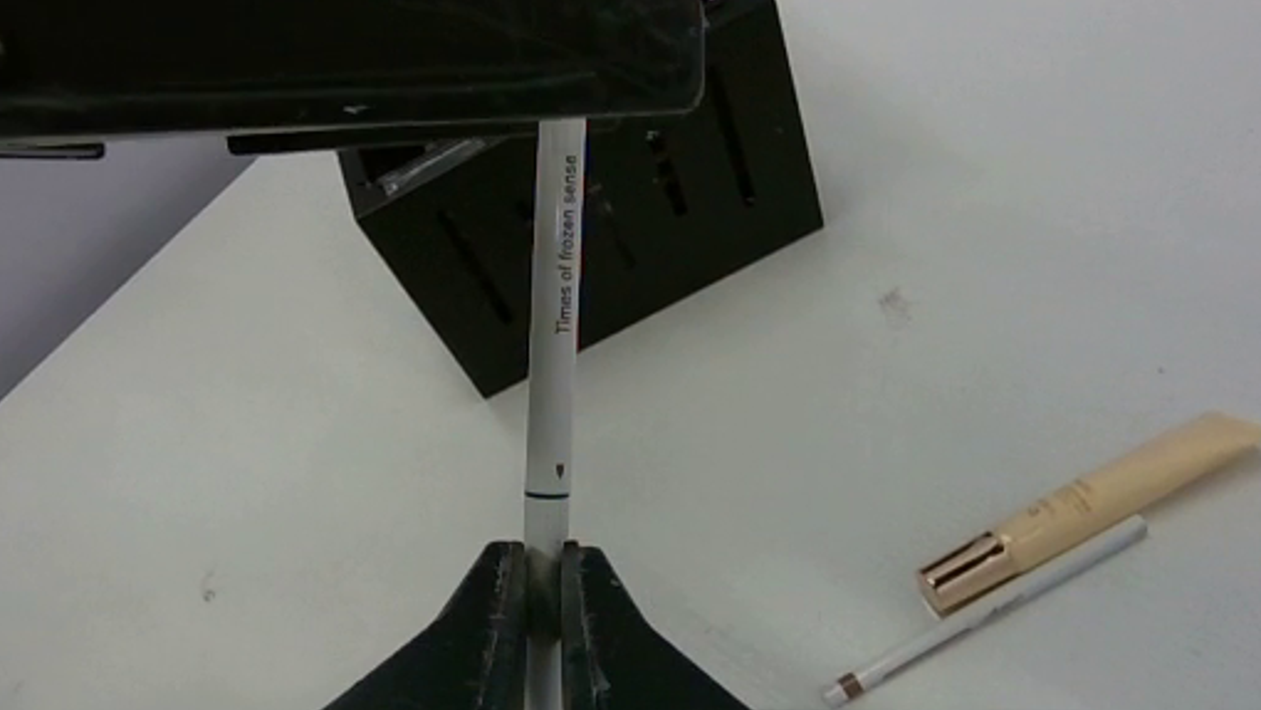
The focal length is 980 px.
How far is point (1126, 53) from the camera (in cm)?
46.2
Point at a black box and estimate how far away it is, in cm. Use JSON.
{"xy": [703, 191], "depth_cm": 43.3}
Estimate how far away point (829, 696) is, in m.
0.342
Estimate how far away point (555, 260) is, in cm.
14.2
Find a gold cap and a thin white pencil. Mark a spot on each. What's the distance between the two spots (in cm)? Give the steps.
Gold cap: pixel (977, 567), depth: about 33.8 cm
Thin white pencil: pixel (1027, 587), depth: about 33.7 cm
Difference across the image: about 1.8 cm
Depth difference = 33.8 - 33.7 = 0.1 cm
Total distance = sqrt(difference across the image^2 + depth difference^2) = sqrt(1.8^2 + 0.1^2) = 1.8 cm
